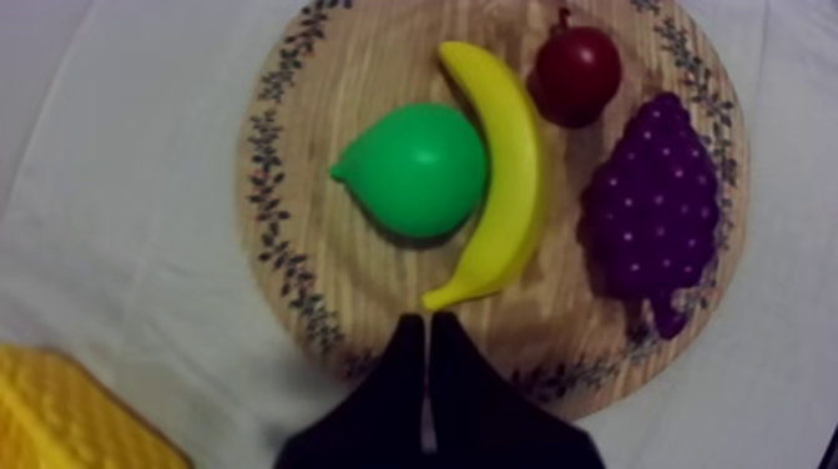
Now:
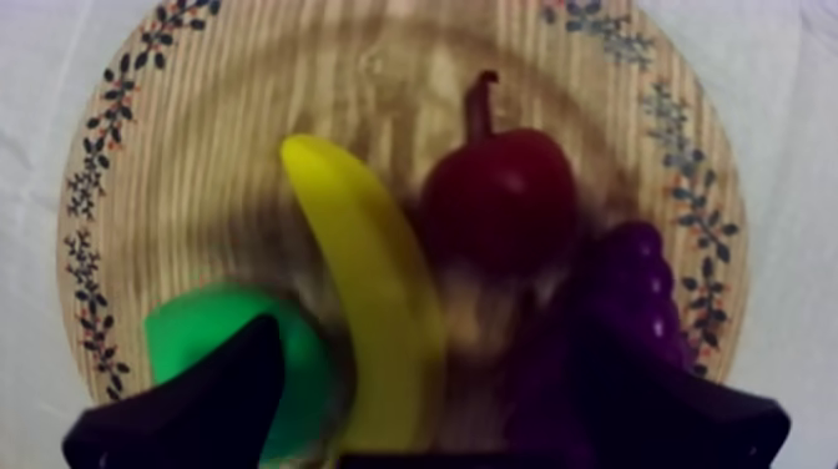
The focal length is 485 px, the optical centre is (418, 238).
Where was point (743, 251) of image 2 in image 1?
[740, 120]
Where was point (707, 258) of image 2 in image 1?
[715, 123]
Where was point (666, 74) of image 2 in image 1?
[670, 15]
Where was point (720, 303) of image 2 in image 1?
[730, 154]
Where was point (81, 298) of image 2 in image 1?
[257, 161]
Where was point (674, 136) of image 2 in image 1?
[680, 49]
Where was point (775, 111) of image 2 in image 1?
[750, 43]
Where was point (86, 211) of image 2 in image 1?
[276, 97]
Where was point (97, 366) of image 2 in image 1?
[259, 215]
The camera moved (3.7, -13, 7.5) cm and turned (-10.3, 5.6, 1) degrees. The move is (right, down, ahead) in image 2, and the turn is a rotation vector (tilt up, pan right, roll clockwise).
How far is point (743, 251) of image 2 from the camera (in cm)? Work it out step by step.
Match in image 1: (740, 120)
Lens distortion: too large to triangulate
Depth ≈ 17.7 cm
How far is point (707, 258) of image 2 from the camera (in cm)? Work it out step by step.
Match in image 1: (715, 123)
Lens distortion: too large to triangulate
Depth ≈ 18.0 cm
